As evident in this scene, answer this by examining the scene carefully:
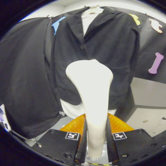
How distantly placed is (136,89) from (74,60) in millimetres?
327

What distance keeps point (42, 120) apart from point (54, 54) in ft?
4.262

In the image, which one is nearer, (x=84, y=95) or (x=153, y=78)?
(x=84, y=95)

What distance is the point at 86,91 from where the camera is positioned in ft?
0.427

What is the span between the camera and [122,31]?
0.192 m

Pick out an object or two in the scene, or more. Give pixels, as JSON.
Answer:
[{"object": "pale hanger", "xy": [92, 10]}, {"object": "white shirt", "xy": [88, 22]}]

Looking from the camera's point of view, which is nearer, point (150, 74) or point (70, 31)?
point (70, 31)

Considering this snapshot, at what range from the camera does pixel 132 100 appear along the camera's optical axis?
0.755ft

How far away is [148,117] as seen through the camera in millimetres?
177

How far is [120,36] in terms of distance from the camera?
0.675 ft

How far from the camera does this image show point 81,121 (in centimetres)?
10.3

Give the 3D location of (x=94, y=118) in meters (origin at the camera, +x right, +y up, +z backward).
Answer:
(0.016, -0.065, -0.104)

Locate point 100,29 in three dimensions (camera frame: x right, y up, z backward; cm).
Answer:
(5.3, 25.2, -21.5)

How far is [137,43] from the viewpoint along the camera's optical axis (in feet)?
0.674

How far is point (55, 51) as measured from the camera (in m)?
0.317

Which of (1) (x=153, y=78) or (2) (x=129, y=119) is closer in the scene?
(2) (x=129, y=119)

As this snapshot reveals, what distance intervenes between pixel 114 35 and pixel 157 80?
839 millimetres

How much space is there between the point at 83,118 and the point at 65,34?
374 mm
